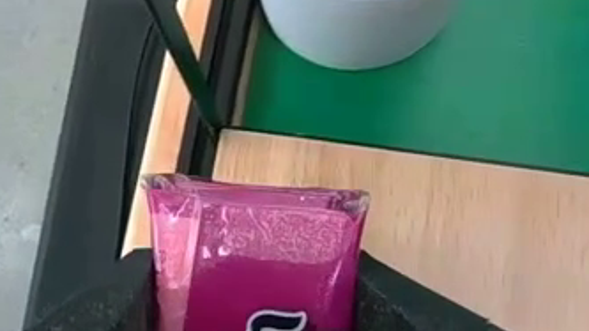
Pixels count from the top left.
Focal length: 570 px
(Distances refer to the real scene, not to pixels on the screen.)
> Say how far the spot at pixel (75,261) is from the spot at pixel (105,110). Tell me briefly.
About 17.2 cm, straight-line.
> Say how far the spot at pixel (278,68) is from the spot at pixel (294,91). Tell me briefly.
About 1.5 cm, straight-line.
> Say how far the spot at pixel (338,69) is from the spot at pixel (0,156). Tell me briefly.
About 106.1 cm, straight-line.
